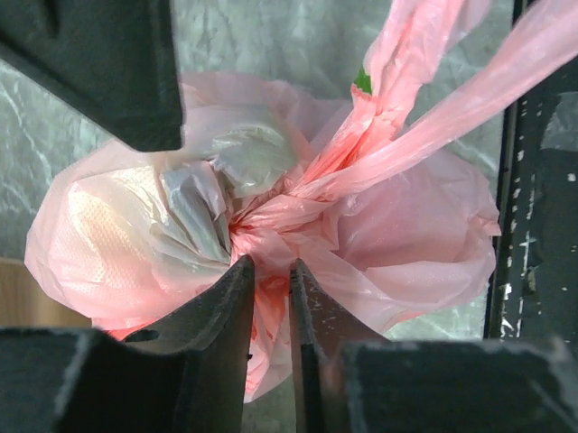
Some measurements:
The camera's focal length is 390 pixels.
<question>Is the camera more than 6.1 cm away from the bag located at column 123, row 234?</question>
<answer>yes</answer>
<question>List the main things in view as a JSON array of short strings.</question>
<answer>["pink plastic bag", "black gripper fingers", "grey speckled surface", "tan object at the left edge", "dark scuffed area on the right"]</answer>
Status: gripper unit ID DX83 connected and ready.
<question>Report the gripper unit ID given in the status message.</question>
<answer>The gripper unit ID is DX83.</answer>
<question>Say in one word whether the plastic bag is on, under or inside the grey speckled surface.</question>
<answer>On</answer>
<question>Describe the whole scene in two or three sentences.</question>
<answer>A pinkish-red, translucent plastic bag with some pale and grey contents sits on a grey, speckled surface, its top twisted and pulled up towards the upper right. Black gripper parts reach in from the bottom and the upper left. A tan object shows at the left edge, and a dark, scuffed area runs down the right side.</answer>
